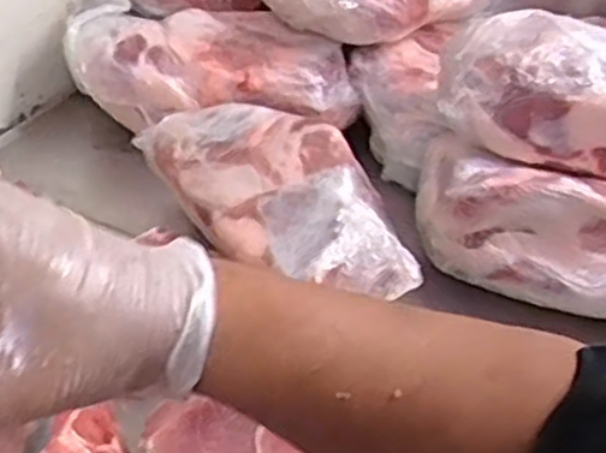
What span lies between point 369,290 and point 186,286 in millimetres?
541

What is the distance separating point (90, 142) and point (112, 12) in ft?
0.576

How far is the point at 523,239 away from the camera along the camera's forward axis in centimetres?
92.1

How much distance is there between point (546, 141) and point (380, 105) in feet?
0.919

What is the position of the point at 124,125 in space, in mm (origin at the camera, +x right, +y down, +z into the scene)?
(-237, -134, 1158)

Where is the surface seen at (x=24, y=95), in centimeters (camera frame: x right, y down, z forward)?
(-38.0, -17.9, 119.9)

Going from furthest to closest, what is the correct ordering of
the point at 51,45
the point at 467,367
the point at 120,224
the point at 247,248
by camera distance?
the point at 51,45
the point at 120,224
the point at 247,248
the point at 467,367

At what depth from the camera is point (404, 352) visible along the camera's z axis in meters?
0.387

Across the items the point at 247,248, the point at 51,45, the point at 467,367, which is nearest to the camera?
the point at 467,367

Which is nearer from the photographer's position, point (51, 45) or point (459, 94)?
point (459, 94)

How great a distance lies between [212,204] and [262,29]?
0.350 metres

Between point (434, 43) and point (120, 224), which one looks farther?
point (434, 43)

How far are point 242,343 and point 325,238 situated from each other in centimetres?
50.6

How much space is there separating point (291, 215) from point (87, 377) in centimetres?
58.4

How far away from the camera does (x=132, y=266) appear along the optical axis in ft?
1.077

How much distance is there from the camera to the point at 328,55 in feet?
3.851

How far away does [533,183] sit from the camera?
2.967ft

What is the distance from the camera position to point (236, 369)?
0.349 metres

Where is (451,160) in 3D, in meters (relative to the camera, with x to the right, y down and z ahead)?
(0.164, -0.073, 0.949)

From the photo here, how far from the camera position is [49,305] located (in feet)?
0.987

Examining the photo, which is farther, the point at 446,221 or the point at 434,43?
the point at 434,43

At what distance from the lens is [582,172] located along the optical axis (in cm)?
93.6

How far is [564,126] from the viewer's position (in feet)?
2.998
